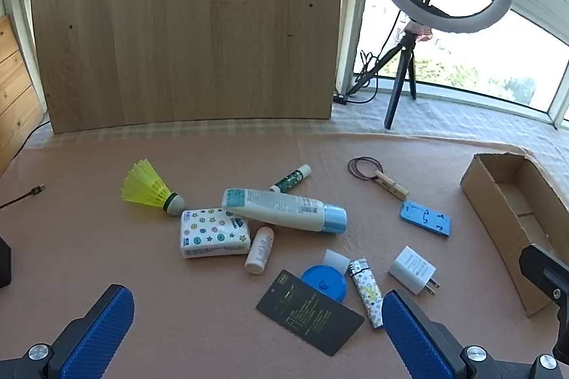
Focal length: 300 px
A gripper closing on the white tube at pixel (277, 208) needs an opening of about 4cm.
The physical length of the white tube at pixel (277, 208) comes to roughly 14cm.
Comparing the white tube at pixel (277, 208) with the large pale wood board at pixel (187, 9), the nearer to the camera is the white tube.
